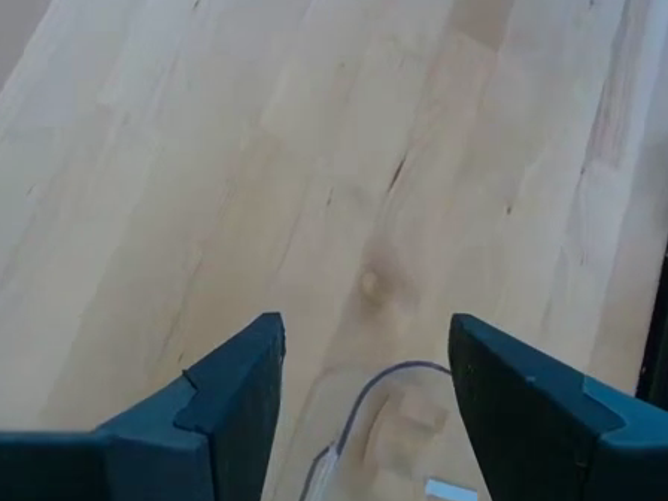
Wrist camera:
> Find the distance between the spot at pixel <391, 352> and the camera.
314 mm
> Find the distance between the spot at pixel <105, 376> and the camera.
259 mm
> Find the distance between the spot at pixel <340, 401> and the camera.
299 mm
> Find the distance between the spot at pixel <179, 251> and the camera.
282 mm
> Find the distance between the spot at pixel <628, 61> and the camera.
419 mm
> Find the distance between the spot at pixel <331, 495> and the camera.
288 mm
